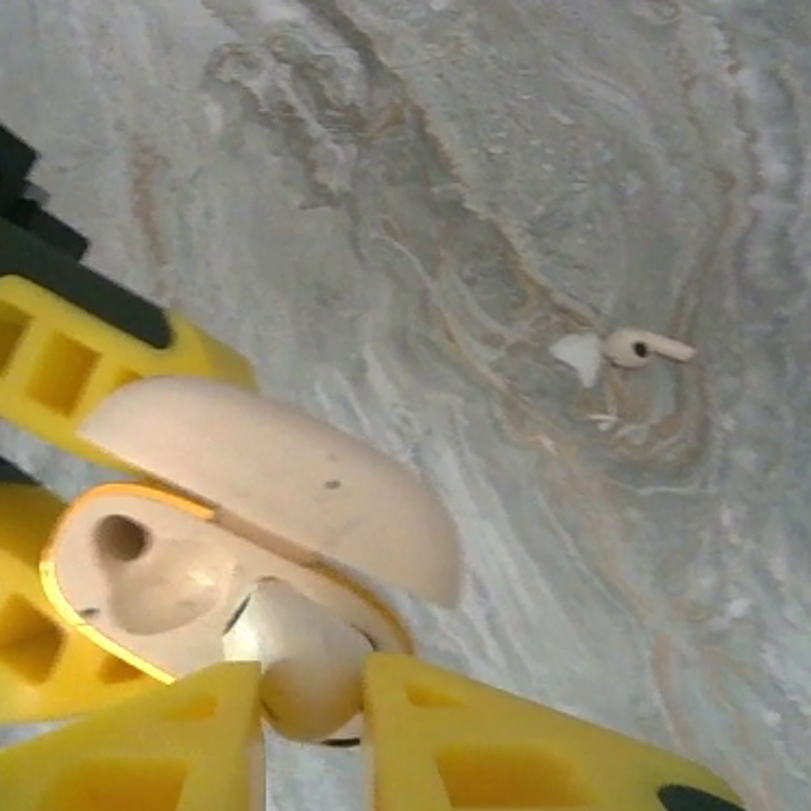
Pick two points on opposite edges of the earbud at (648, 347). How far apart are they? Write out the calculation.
True size ≈ 3.5 cm
Opposite edges: (602, 347), (692, 347)
Size in pixels = 692 - 602 = 90 px
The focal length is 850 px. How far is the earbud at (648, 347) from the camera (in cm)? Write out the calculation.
Depth = focal length * true size / size in pixels = 850 * 3.5 / 90 = 33.1 cm
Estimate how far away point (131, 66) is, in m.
0.42
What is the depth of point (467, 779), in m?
0.07
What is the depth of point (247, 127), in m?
0.40
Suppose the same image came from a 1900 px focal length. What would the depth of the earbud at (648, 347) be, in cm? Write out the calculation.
Depth = focal length * true size / size in pixels = 1900 * 3.5 / 90 = 73.9 cm
